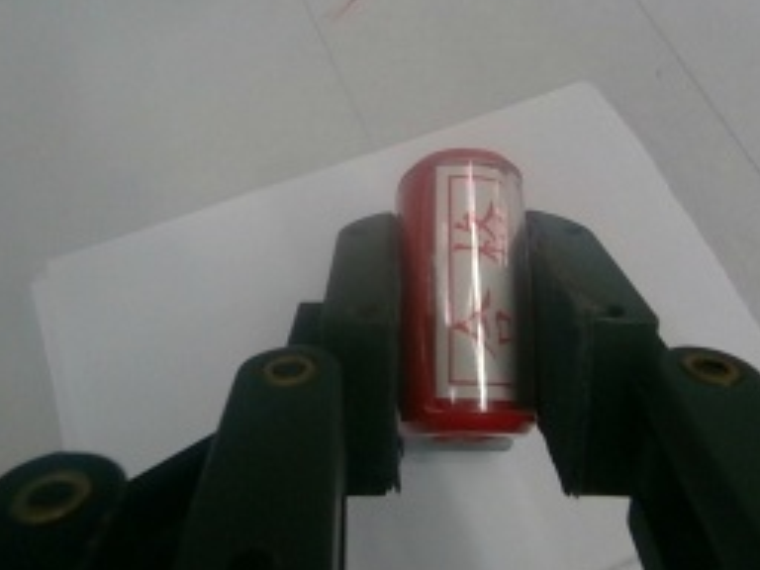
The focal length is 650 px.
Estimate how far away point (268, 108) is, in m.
0.171
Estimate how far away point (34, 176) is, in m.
0.161
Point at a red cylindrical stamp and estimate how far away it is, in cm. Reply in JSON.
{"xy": [461, 212], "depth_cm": 9.6}
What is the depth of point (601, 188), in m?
0.162
